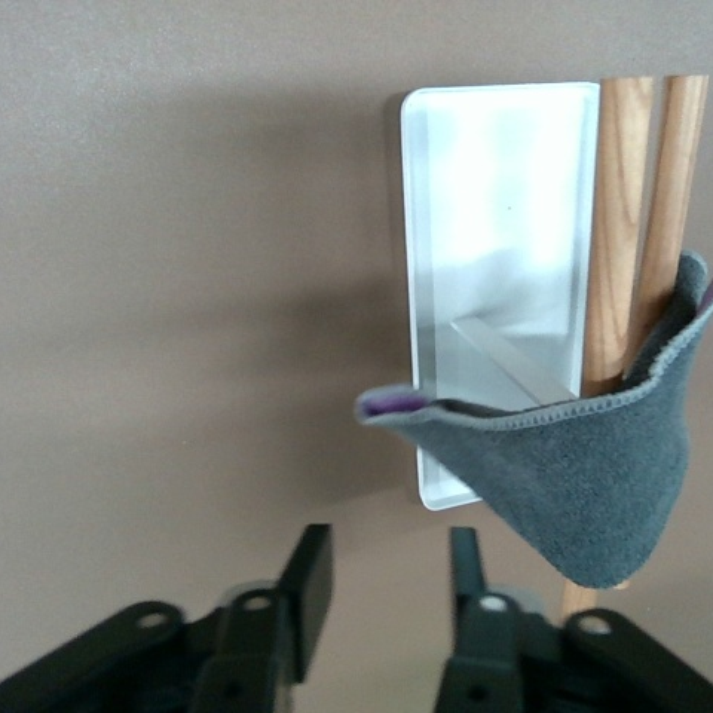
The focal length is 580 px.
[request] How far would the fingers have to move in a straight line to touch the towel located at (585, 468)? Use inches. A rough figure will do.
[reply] 3 inches.
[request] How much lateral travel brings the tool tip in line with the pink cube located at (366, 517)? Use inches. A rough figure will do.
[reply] I can't spot any pink cube.
